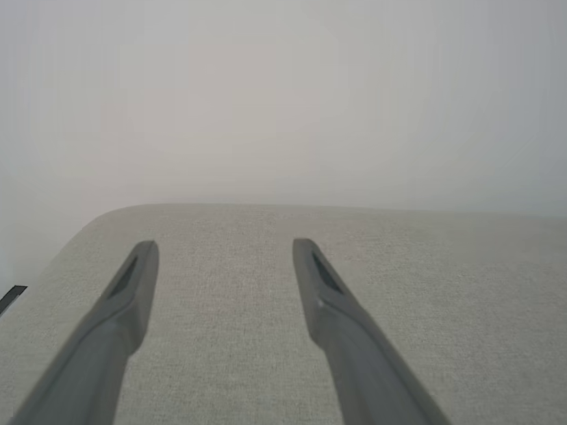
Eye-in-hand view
Question: Please determine how far apart the spot at pixel (186, 256) and the spot at pixel (355, 250) are. (Unit: cm)
Answer: 17.5 cm

Question: ok so the spot at pixel (227, 388) and the spot at pixel (513, 348), which one is further away from the camera in this shot
Answer: The spot at pixel (513, 348)

Question: How far away from the viewer does the spot at pixel (355, 250) sit (cm)?
Answer: 36.0 cm

Question: What's the z-distance of the spot at pixel (261, 354) from the camera (cm)?
Answer: 25.5 cm

Question: Range to the spot at pixel (517, 238) (cm)?
Answer: 39.1 cm

Question: Checking: how far is the spot at pixel (186, 256) from my camera right now (cm)?
Answer: 34.2 cm

Question: 90 cm: is the spot at pixel (101, 249) farther than that from the camera?
Answer: No

